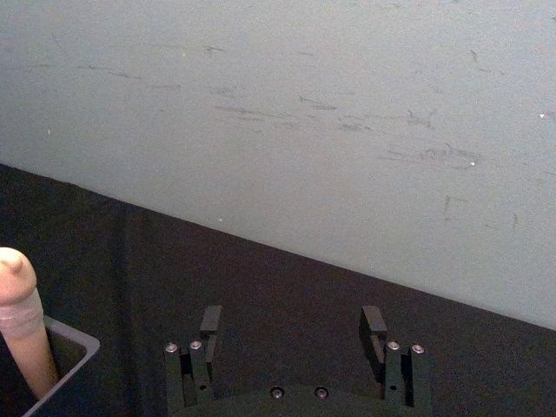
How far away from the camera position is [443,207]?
13.70 inches

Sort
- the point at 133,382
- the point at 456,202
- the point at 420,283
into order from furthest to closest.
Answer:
the point at 420,283 → the point at 456,202 → the point at 133,382

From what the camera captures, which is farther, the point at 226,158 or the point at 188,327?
the point at 226,158

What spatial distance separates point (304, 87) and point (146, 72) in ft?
0.64

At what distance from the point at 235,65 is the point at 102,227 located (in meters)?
0.26

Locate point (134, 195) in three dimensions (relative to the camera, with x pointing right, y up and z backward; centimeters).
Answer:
(-20.6, 2.0, -49.6)

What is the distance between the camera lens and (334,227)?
0.40 meters

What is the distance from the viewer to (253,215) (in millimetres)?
436

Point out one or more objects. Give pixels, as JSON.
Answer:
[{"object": "spoon", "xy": [22, 324]}]

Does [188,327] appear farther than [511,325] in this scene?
No

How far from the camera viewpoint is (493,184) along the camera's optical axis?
1.057ft

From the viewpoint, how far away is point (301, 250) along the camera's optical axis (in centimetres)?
43.3

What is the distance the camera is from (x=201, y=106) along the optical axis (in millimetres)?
395

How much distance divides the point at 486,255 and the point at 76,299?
419 millimetres

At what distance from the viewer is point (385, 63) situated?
0.31 meters

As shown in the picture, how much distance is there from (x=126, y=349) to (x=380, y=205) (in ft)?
0.93

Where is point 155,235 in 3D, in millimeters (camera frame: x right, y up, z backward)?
(-151, -34, -429)

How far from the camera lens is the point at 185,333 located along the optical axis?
0.31 metres
